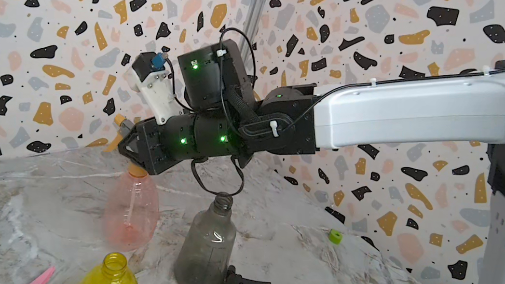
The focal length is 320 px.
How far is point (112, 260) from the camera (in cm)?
35.9
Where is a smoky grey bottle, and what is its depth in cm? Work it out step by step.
Pixel: (202, 263)
Opposite edges: (185, 237), (231, 251)
Apparent size = √((231 - 185)² + (251 - 237)²) = 48 px
Real size ≈ 7.1 cm
Depth = focal length × real size / apparent size = 320 × 7.1 / 48 = 47.3 cm
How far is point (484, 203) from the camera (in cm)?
63.4
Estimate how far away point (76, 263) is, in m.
0.487
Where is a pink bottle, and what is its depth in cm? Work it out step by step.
Pixel: (131, 214)
Opposite edges: (108, 200), (158, 219)
Apparent size = √((158 - 108)² + (219 - 200)²) = 53 px
Real size ≈ 9.0 cm
Depth = focal length × real size / apparent size = 320 × 9.0 / 53 = 54.3 cm
